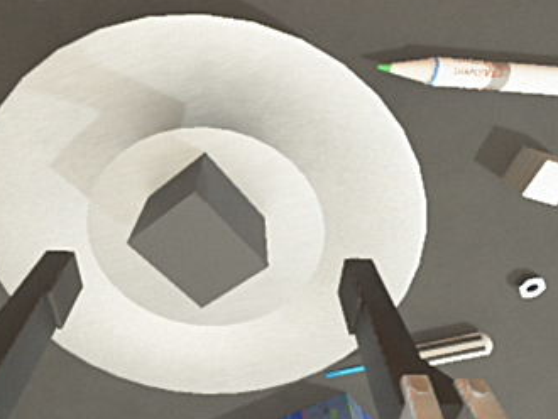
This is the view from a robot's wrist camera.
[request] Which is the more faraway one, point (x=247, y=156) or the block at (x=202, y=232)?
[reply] point (x=247, y=156)
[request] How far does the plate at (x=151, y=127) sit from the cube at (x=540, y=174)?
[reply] 188 millimetres
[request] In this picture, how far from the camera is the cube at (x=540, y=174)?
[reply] 200 millimetres
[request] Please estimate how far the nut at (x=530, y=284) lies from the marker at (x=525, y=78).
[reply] 138 millimetres
